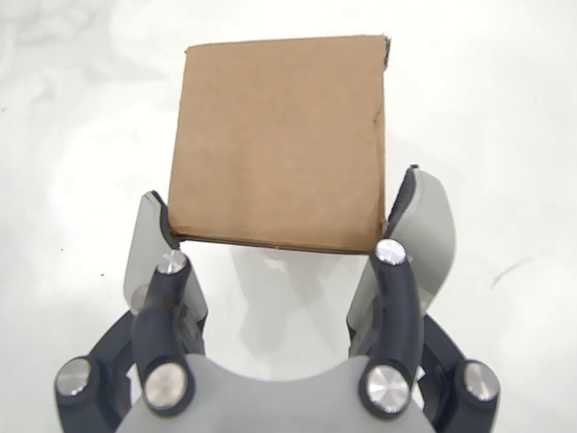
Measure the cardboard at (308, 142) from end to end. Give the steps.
Actual size ≈ 7.4 cm
Endpoints: (176, 139), (383, 144)
Size in the image = √((383 − 176)² + (144 − 139)²) = 207 px
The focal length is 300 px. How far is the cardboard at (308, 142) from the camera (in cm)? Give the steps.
Depth = focal length × actual size ÷ size in the image = 300 × 7.4 ÷ 207 = 10.7 cm
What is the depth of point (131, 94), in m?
0.239
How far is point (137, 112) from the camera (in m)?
0.234
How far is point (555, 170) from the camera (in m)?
0.166
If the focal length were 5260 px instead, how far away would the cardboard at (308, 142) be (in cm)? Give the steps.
Depth = focal length × actual size ÷ size in the image = 5260 × 7.4 ÷ 207 = 188.0 cm
